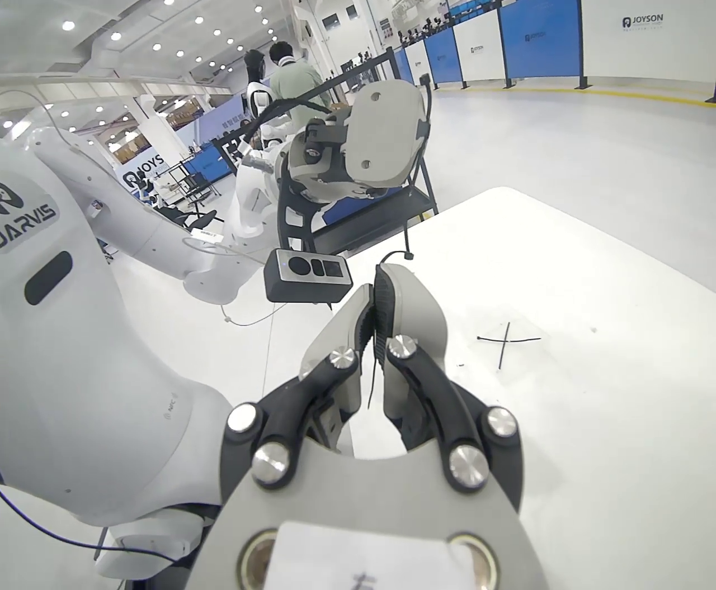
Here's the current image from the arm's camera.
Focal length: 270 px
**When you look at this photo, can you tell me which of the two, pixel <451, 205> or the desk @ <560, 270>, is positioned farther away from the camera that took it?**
pixel <451, 205>

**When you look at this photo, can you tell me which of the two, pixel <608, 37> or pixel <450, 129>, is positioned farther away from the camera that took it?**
pixel <450, 129>

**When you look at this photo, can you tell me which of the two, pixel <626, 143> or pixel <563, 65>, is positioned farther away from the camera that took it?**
pixel <563, 65>

